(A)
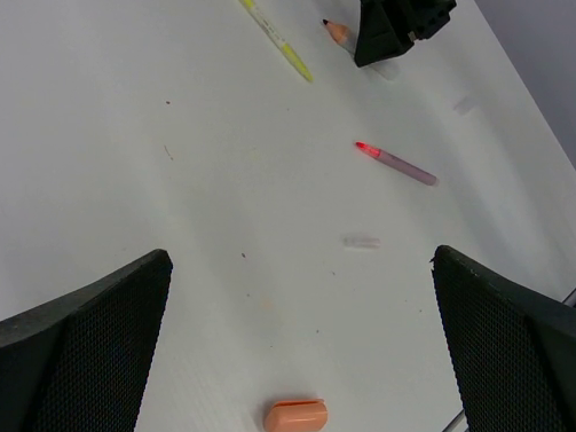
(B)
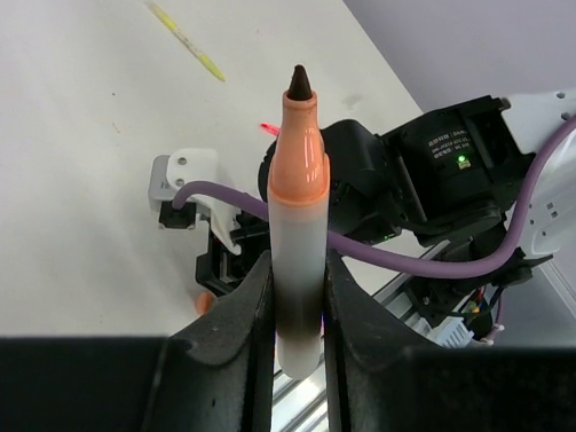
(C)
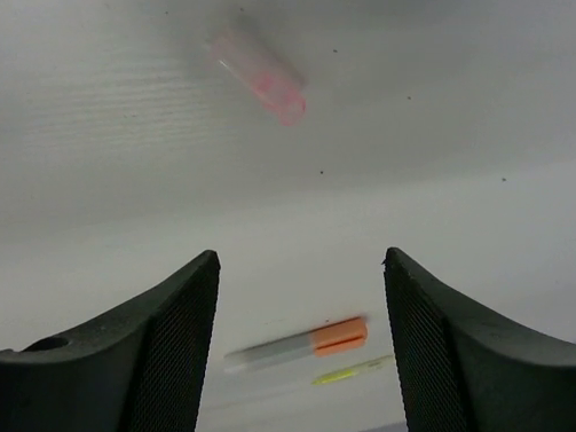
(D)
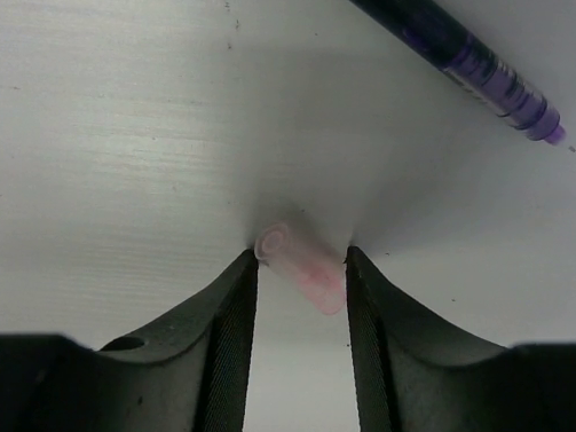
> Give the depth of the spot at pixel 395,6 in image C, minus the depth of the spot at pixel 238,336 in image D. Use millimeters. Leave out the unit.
38
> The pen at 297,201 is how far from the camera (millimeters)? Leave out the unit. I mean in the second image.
98
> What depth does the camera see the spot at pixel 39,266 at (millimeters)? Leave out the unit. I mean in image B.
380
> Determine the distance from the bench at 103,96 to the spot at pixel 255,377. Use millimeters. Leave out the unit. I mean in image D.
158
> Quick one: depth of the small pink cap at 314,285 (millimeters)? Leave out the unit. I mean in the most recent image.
164
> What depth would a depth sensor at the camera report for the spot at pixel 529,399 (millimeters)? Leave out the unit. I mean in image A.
85
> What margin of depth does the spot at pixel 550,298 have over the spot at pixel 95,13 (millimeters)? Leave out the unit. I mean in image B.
257
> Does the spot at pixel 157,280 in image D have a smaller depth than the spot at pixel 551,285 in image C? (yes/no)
yes
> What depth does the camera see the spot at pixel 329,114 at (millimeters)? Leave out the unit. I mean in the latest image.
111
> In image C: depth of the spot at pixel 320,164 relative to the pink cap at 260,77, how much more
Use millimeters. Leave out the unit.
43
